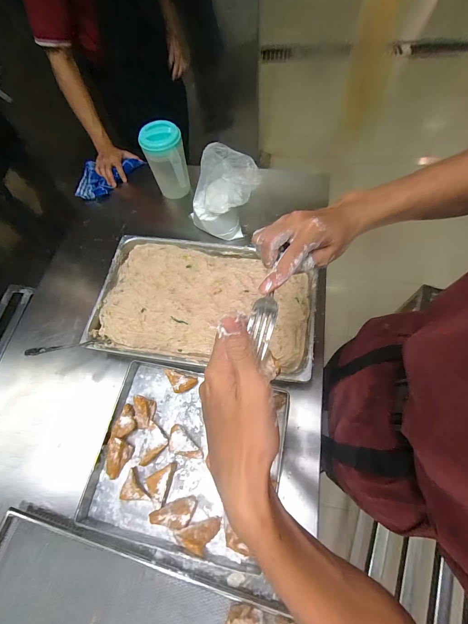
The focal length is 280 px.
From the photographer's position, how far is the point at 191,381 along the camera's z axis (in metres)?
0.629

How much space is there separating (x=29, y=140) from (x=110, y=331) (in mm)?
1743

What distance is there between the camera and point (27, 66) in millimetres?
1354

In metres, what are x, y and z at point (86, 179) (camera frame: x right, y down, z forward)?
(-0.516, -0.463, 1.000)

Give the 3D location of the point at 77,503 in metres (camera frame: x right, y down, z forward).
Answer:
(-0.312, 0.381, 0.552)

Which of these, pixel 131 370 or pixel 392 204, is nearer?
pixel 392 204

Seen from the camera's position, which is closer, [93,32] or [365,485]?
[365,485]

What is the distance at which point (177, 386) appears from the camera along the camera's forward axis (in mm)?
622

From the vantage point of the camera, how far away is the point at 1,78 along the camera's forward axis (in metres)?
1.404

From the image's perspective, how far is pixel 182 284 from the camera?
0.701 m

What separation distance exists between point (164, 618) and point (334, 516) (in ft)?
3.084

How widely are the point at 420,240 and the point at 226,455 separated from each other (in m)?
0.523

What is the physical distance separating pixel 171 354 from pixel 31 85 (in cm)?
169.4

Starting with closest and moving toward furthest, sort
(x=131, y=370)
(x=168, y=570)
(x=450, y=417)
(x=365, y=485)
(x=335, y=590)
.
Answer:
(x=335, y=590), (x=450, y=417), (x=365, y=485), (x=168, y=570), (x=131, y=370)

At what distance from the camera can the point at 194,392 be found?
64.7 cm

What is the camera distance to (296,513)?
0.777m

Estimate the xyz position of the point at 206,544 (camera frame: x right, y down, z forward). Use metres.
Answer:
(-0.053, 0.430, 0.508)

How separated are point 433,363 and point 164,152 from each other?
2.768ft

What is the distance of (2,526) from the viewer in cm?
54.6

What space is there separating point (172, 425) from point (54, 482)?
282 millimetres

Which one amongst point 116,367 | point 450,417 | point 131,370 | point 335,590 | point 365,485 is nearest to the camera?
point 335,590

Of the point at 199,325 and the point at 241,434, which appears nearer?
the point at 241,434

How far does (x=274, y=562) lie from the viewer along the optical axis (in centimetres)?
19.1
